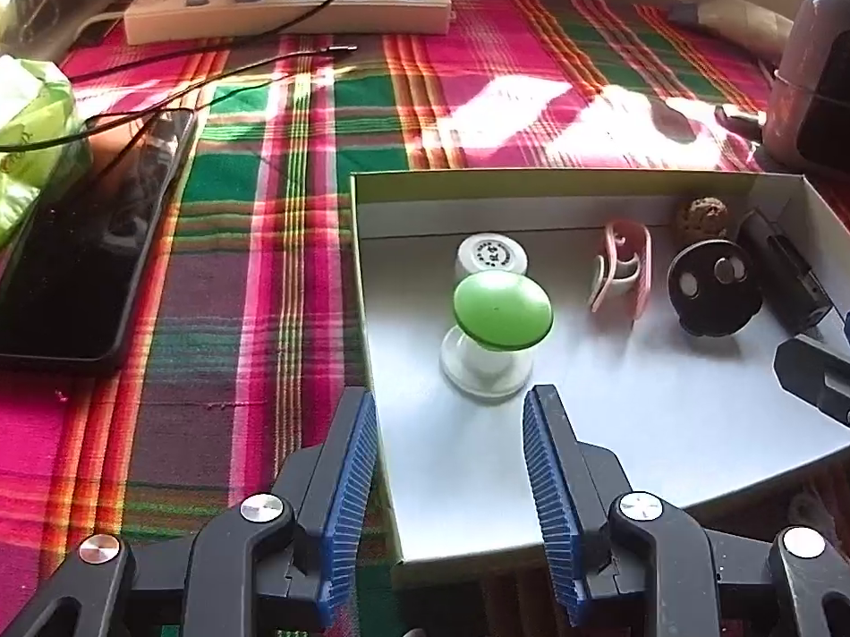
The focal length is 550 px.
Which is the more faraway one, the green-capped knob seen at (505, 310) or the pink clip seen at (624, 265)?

pink clip

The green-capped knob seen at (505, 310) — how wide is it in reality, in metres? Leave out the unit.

0.032

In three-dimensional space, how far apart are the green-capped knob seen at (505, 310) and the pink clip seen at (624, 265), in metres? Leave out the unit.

0.075

